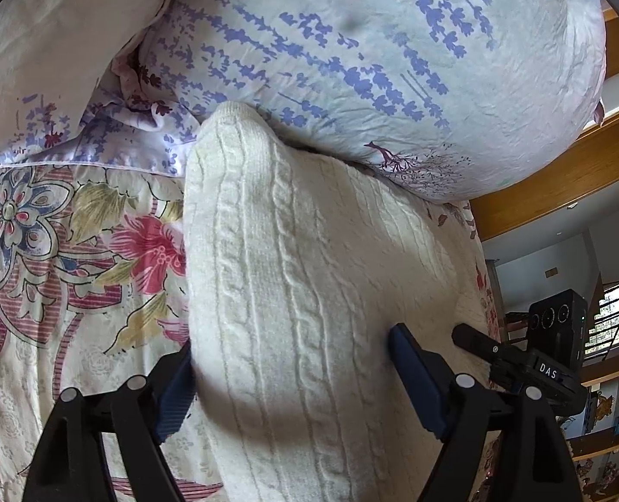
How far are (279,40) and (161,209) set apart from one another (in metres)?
0.099

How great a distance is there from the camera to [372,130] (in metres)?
0.152

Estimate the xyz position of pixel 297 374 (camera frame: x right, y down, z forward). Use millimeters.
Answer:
(-4, 39, 78)

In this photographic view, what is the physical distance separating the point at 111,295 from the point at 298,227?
0.286 feet

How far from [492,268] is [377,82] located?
397.5cm

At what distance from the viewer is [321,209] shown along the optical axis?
121mm

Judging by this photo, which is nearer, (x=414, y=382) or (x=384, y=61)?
(x=414, y=382)

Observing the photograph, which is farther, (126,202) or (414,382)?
(126,202)

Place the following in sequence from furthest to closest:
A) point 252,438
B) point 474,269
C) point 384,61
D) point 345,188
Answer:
1. point 474,269
2. point 345,188
3. point 384,61
4. point 252,438

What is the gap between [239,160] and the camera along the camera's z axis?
0.106m

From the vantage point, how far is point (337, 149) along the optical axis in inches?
6.89

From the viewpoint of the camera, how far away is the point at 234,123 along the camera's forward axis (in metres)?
0.112

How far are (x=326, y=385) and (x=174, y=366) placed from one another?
52 millimetres

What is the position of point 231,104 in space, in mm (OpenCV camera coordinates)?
(-39, -75, 117)

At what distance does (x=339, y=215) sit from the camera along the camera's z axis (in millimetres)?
138

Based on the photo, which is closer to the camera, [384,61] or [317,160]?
[384,61]

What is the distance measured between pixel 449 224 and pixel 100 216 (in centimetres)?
39.5

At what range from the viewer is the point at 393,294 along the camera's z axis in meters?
0.126

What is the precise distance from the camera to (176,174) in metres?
0.124

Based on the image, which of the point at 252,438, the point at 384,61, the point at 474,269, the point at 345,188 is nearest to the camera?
the point at 252,438

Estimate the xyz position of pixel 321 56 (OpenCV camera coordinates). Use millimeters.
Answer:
(6, -93, 101)

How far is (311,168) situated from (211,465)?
168mm

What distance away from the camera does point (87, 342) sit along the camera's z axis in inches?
2.97
